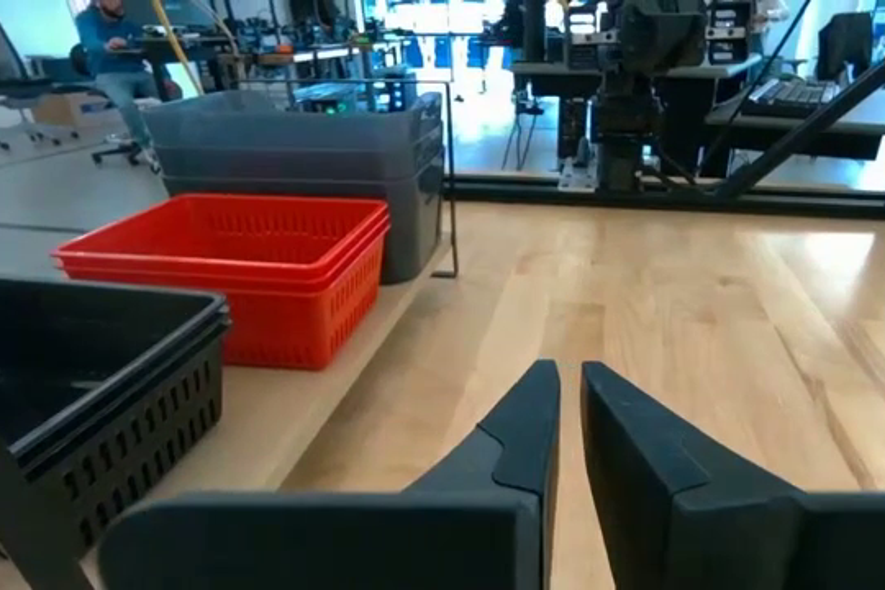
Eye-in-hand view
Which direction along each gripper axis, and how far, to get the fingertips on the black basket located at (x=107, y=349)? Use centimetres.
left by 23.0cm; down by 6.4cm; forward by 15.5cm

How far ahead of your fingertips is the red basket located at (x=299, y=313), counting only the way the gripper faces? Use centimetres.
17.1cm

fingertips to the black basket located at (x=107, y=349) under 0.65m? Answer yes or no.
yes

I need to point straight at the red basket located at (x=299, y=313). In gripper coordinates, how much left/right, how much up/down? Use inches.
left by 5.2in; down by 1.9in

